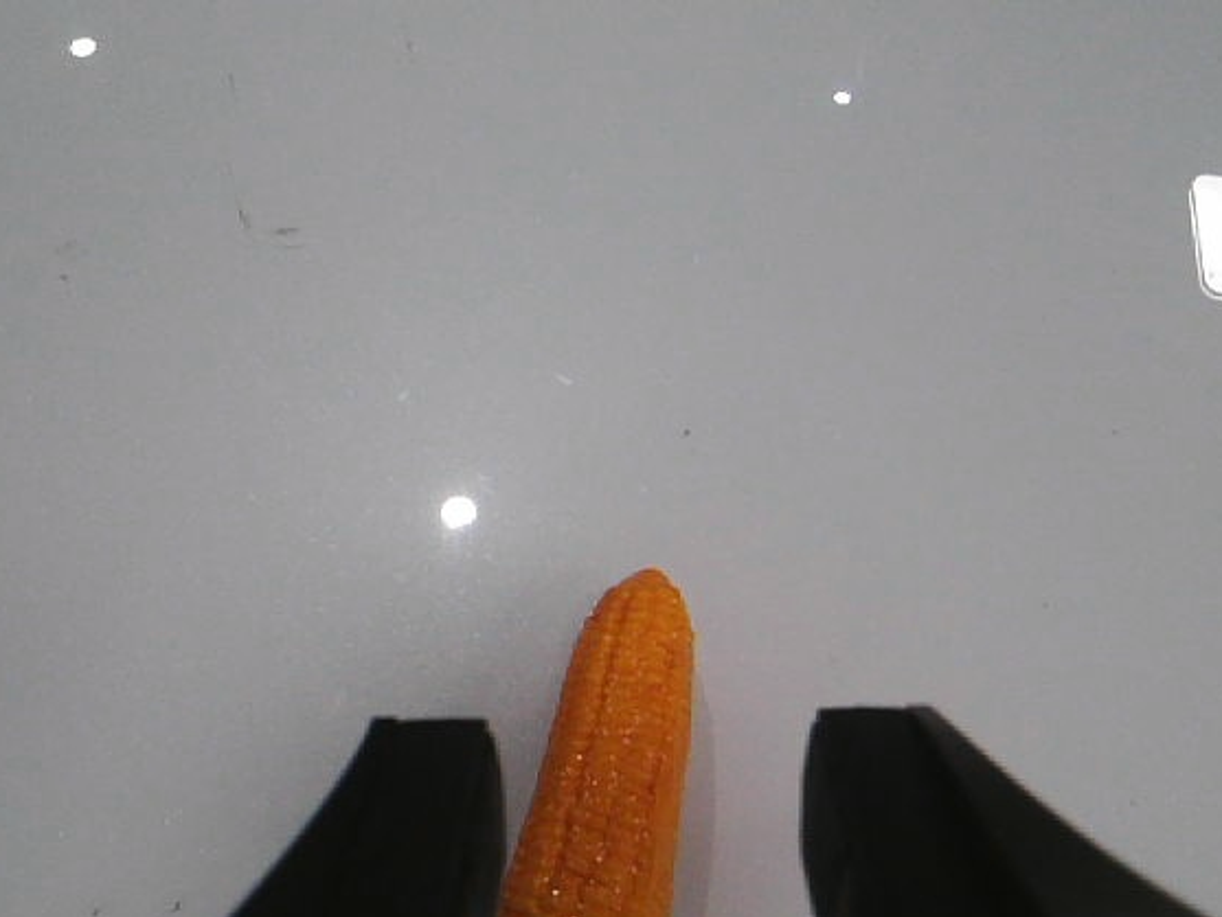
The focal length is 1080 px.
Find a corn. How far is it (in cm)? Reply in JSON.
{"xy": [586, 893], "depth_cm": 27.0}
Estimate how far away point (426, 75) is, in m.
0.523
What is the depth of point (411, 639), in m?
0.368
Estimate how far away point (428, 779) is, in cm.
10.3
